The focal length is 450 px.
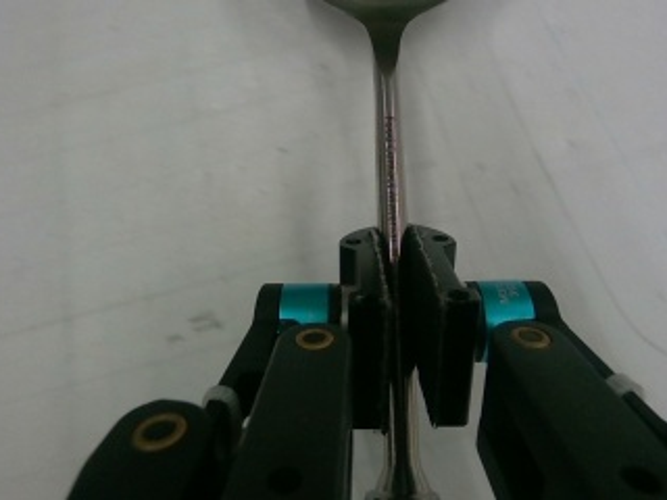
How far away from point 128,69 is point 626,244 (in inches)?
6.90

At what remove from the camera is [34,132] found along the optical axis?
15.8cm

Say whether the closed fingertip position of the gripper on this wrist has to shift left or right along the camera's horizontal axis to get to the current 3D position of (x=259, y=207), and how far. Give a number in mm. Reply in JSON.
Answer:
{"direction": "left", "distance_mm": 35}

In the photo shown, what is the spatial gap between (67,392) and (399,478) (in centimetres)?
9.7

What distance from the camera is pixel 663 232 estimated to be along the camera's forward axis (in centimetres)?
13.0

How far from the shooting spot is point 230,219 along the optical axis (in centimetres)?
14.1

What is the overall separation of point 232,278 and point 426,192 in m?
0.064

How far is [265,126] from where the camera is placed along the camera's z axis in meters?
0.152

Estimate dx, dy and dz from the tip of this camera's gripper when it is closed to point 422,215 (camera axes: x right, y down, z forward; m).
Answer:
(0.015, -0.017, 0.025)

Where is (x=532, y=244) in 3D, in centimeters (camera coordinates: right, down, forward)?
(5.9, -0.2, 13.2)

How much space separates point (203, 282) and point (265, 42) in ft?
0.297

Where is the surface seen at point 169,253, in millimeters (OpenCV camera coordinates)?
(-50, 1, 139)

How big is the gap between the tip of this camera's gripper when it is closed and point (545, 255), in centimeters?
5.4

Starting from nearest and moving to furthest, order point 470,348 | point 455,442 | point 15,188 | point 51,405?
point 470,348 → point 455,442 → point 51,405 → point 15,188

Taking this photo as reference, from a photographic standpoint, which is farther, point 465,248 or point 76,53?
point 76,53

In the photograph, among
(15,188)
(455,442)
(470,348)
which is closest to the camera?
(470,348)

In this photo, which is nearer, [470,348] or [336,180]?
[470,348]

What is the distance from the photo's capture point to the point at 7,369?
13.1cm

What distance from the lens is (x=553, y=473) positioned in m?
0.048

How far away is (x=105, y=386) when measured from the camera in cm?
12.7

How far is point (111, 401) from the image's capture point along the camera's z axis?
12.6 centimetres

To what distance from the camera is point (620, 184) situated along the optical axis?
0.447 feet

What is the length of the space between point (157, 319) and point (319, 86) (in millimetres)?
93

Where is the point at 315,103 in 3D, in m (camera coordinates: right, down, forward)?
(-0.006, -0.050, 0.154)

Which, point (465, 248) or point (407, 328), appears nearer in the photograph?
point (407, 328)

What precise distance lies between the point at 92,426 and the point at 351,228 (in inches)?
3.56

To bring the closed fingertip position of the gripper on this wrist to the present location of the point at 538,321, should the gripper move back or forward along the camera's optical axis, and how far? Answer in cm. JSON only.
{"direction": "back", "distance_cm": 3.9}
